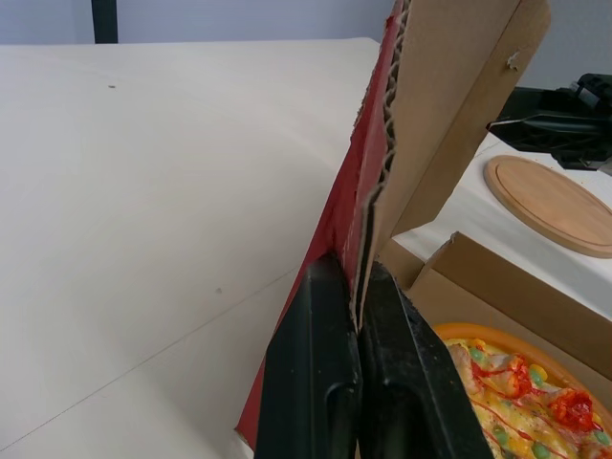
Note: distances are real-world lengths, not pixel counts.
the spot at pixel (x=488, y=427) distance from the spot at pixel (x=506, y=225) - 29.3 centimetres
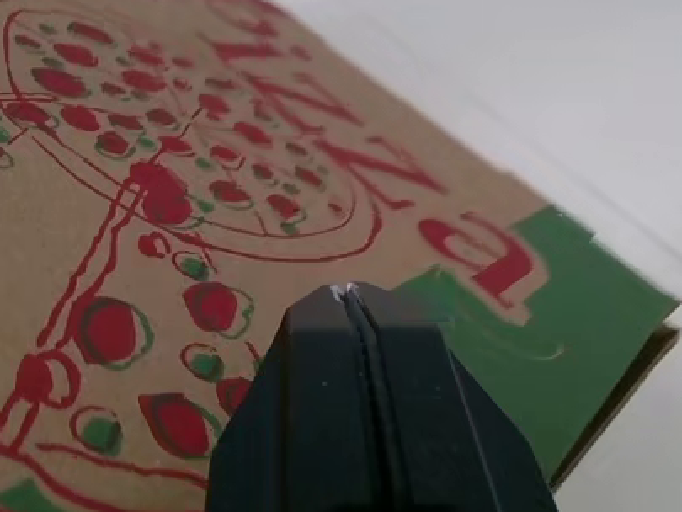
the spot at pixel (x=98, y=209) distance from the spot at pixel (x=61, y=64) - 5.5 centimetres
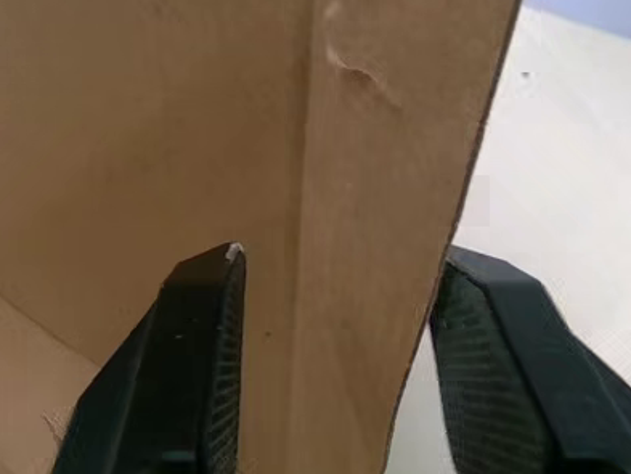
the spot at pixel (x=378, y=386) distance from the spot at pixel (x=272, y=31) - 5.7 centimetres
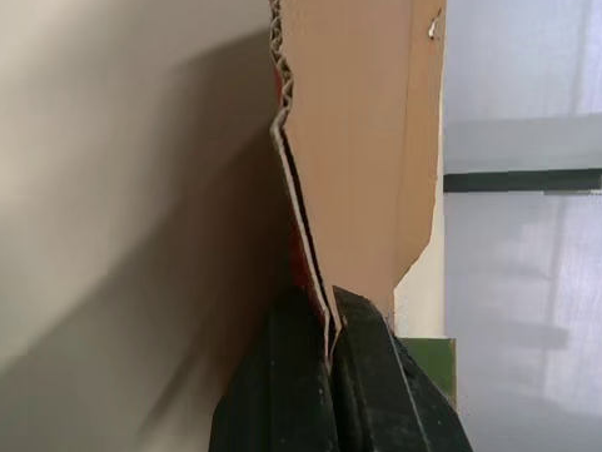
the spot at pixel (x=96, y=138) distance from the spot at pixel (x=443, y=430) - 7.3 centimetres
